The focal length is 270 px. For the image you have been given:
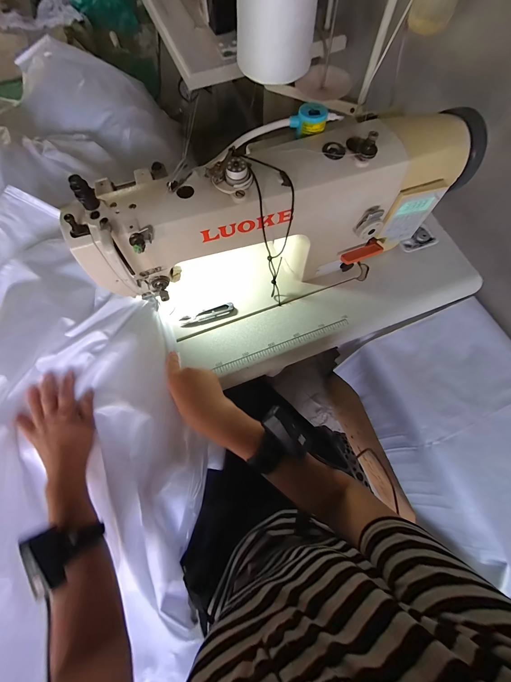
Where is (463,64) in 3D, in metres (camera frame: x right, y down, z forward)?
(0.510, -0.677, 0.656)

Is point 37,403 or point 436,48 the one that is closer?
point 37,403

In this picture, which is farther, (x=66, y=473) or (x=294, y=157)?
(x=66, y=473)

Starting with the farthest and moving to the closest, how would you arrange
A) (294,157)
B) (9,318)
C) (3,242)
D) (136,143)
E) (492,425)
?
1. (136,143)
2. (492,425)
3. (3,242)
4. (9,318)
5. (294,157)

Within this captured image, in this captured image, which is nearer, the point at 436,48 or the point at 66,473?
the point at 66,473

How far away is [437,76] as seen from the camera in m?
0.702

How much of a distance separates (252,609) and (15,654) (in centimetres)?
37.4

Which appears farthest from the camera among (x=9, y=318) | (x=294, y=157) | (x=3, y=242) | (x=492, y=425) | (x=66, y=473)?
(x=492, y=425)

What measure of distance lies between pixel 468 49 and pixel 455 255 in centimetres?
53.5

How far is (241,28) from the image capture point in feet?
1.849

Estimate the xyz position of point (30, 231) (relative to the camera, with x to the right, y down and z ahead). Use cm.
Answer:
(-47.8, -23.3, 56.6)

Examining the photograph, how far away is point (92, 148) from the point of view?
1024 mm

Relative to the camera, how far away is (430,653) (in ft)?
0.558

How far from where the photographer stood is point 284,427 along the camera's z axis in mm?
347

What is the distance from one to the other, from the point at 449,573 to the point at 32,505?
55.5cm

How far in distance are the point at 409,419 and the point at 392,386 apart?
9.1 centimetres

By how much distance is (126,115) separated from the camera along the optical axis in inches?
45.42

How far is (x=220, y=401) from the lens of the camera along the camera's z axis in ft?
1.268

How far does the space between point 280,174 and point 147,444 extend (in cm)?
43.0

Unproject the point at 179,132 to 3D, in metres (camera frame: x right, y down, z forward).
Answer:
(-0.454, -1.242, 1.593)

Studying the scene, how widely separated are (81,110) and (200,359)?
4.570ft

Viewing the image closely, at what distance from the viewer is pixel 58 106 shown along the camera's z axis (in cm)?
113.1

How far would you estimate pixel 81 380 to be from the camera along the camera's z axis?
45.6 cm
